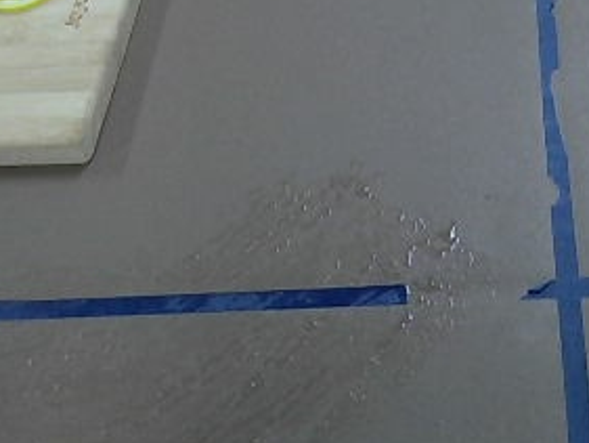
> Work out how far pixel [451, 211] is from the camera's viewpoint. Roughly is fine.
449 mm
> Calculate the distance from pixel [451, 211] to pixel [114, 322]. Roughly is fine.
163 mm
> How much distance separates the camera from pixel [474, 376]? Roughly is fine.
397 mm
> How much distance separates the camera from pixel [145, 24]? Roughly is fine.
569 mm
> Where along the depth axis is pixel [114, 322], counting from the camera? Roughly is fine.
451 mm
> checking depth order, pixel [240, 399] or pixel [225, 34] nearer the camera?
pixel [240, 399]
